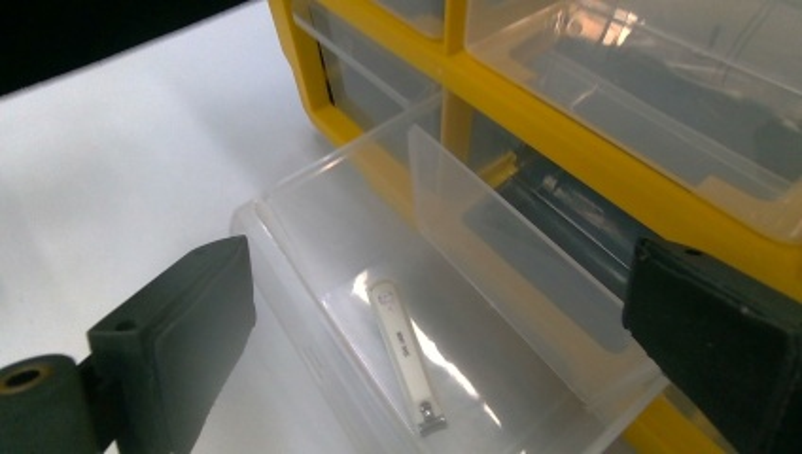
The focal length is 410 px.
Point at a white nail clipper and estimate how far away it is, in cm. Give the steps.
Pixel: (384, 301)
Edge pixels: (379, 282), (432, 430)
Size in the image = sqrt((432 - 379)^2 + (430 - 282)^2) = 157 px
Real size ≈ 6.6 cm
Distance from the camera = focal length * real size / size in the image = 410 * 6.6 / 157 = 17.2 cm
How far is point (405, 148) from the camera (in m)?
0.168
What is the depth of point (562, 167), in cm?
13.3
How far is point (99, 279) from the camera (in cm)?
24.1
